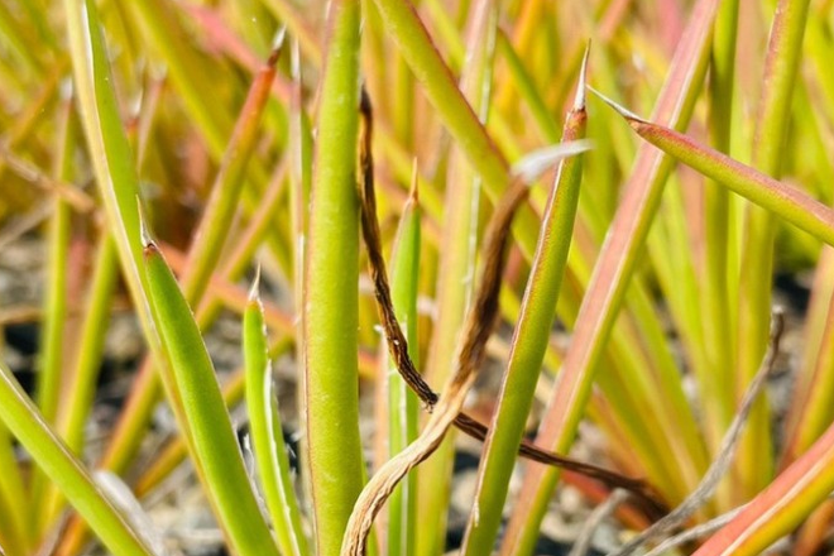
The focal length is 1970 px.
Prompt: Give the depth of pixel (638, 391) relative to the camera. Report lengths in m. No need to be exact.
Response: Pixel (638, 391) appears at a camera distance of 0.31 m.

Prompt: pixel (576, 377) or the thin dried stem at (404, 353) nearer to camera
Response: The nearer to the camera, of pixel (576, 377) and the thin dried stem at (404, 353), is the thin dried stem at (404, 353).

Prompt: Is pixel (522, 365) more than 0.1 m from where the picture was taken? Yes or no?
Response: Yes

